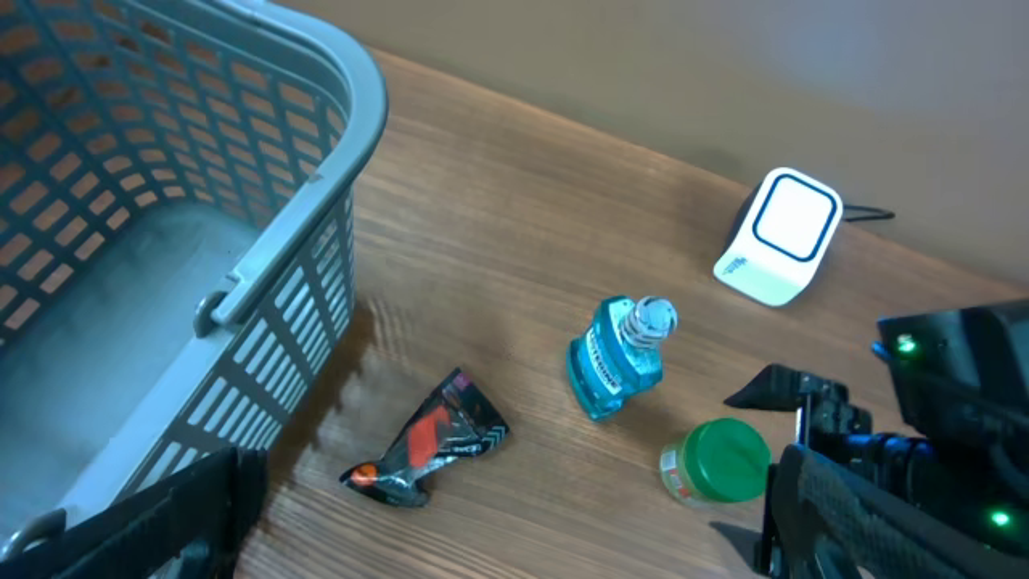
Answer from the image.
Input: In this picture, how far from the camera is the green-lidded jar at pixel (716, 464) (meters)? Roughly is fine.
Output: 0.42 meters
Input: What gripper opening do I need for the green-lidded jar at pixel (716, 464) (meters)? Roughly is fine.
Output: 0.09 meters
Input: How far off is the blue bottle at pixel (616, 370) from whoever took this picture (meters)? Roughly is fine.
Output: 0.41 meters
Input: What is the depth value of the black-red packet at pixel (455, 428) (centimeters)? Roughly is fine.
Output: 46 centimeters
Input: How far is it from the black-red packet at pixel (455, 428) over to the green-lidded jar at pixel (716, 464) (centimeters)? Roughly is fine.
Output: 22 centimeters
